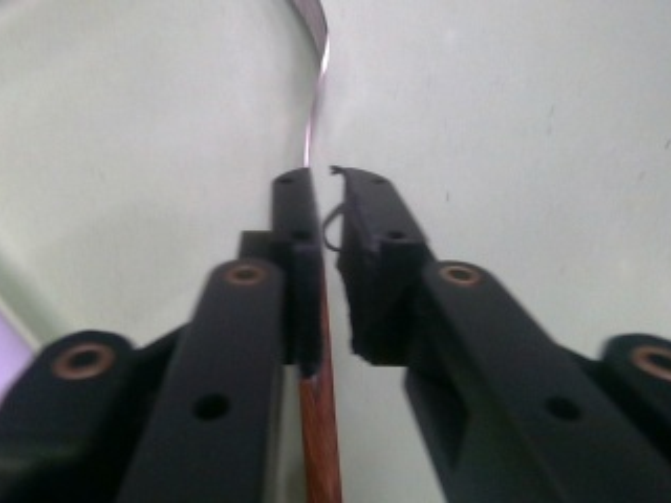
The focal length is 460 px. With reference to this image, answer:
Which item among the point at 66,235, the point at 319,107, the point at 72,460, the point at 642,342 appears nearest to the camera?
the point at 72,460

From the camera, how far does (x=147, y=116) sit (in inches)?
5.57

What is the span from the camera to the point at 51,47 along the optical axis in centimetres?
13.6

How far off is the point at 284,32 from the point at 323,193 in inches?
2.33

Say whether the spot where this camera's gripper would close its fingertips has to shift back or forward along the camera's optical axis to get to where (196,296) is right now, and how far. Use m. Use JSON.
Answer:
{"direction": "forward", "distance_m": 0.030}

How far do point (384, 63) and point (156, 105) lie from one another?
0.269ft

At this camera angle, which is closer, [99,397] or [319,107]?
[99,397]

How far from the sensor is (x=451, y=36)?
0.17 meters

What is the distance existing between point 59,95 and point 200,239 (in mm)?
63

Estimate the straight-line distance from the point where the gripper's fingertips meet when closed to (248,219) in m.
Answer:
0.04

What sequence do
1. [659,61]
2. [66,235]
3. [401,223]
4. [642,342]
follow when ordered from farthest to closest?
[659,61] → [66,235] → [401,223] → [642,342]

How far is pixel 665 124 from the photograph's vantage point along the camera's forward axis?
195 millimetres

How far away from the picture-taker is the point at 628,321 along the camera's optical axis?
0.581ft

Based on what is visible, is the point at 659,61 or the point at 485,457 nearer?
the point at 485,457

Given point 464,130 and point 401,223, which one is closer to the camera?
point 401,223

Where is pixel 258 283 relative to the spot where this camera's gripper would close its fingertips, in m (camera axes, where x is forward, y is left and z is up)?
(-0.032, 0.008, -0.010)

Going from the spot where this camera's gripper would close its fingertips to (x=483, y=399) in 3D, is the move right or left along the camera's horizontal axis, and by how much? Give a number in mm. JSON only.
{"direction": "right", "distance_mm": 24}

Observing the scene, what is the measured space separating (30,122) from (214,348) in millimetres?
117

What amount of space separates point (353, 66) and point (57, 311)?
126 mm

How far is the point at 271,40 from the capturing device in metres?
0.16

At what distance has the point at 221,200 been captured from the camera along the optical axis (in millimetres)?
144

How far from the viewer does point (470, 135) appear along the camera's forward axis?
0.562 ft

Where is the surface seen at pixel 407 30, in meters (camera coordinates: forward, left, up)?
(0.171, -0.026, 0.082)

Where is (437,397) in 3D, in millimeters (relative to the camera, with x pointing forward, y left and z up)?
(77, -17, -24)

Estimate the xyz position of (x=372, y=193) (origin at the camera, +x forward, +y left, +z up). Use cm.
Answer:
(10.0, -0.8, 1.3)

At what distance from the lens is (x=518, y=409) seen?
0.06 m

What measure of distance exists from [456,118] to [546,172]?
40 millimetres
